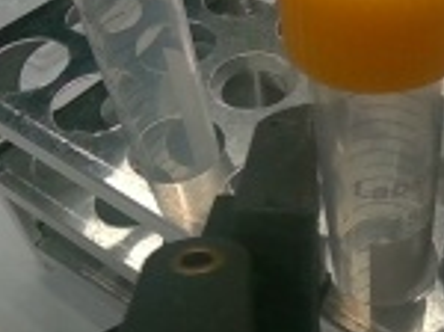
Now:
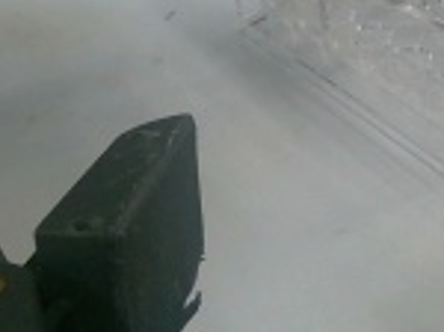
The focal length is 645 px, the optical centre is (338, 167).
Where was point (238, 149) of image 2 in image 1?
out of view
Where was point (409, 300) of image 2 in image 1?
out of view
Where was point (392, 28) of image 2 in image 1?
out of view
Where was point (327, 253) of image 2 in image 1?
out of view
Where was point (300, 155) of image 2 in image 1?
out of view
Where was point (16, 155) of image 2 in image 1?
out of view
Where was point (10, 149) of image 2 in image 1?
out of view
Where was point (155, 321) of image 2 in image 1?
on the gripper
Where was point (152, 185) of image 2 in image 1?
on the gripper
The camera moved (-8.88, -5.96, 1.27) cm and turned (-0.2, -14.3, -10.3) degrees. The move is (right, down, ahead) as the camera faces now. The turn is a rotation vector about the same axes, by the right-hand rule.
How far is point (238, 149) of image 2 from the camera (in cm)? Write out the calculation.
Same point in image 1: out of view, so can't triangulate
Depth: about 28.3 cm
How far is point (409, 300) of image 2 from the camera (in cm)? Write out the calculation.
Same point in image 1: out of view, so can't triangulate
Depth: about 22.7 cm
